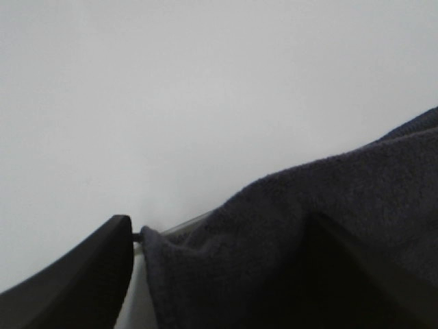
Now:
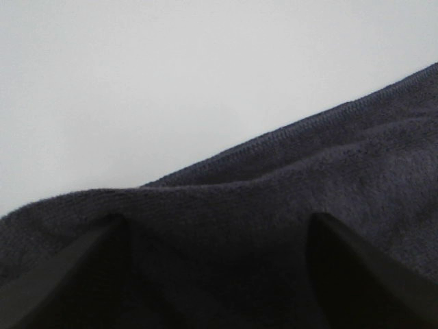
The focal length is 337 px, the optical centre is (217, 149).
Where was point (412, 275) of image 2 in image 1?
on the gripper
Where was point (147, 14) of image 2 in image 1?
[254, 29]
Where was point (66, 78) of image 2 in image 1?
[198, 96]
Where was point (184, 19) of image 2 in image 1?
[289, 27]
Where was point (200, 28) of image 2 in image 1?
[307, 32]
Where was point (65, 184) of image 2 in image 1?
[222, 184]
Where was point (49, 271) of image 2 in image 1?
on the gripper
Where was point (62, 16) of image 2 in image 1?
[182, 45]
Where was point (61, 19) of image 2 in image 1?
[182, 47]
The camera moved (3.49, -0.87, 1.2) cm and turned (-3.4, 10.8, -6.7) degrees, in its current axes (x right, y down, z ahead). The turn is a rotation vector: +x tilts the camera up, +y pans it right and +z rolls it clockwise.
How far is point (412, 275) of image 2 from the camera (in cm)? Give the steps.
In image 1: it moves with the camera, so can't triangulate
Estimated depth ≈ 8.0 cm
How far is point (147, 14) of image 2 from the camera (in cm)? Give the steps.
In image 1: (254, 29)
Lens distortion: small
Without the rotation = (254, 29) rotated by (3.4, -10.8, 6.7) degrees = (206, 8)
Disparity in x = 206 − 147 = 59 px
Pixels from centre = 206 − 217 = -11 px
Depth = (focal length × move right − pixels from centre × move ahead) / disparity = (337 × 3.49 − (-11) × 1.2) / 59 = (1176.13 − (-13.2)) / 59 = 1189.33 / 59 = 20.2 cm
